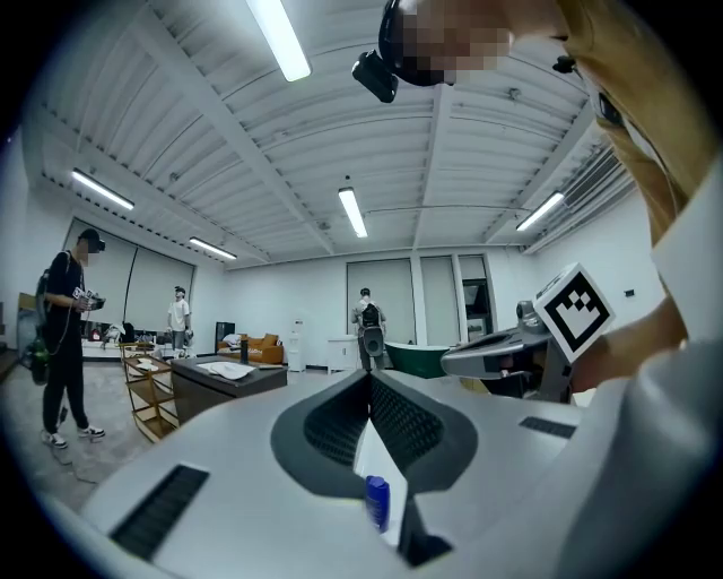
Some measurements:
> Work out how far pixel x=323, y=291 is from the camera's viewpoint. A rough figure will do. Tell me briefly.
The depth at pixel x=323, y=291 is 3.8 m.
> Which one is more distant from the lens: pixel x=402, y=170 or pixel x=301, y=352? Answer in a sentence.
Ranking pixel x=402, y=170 and pixel x=301, y=352 by depth, the farther comes out as pixel x=301, y=352.
> Would pixel x=360, y=210 be farther from the viewpoint than pixel x=506, y=284?
no
> Compute the depth of pixel x=410, y=259 in camera coordinates. A rough figure will do. Tell me briefly.
Measured from the camera, pixel x=410, y=259 is 3.9 m away.
> how far is it pixel x=437, y=248 to pixel x=410, y=259
A rough figure will do. Tell me briefly.
The estimated distance from pixel x=410, y=259 to pixel x=437, y=248 is 0.7 m.
> distance camera pixel x=437, y=248
A rough figure will do. Tell me briefly.
The distance between the lens and pixel x=437, y=248 is 3.9 m.
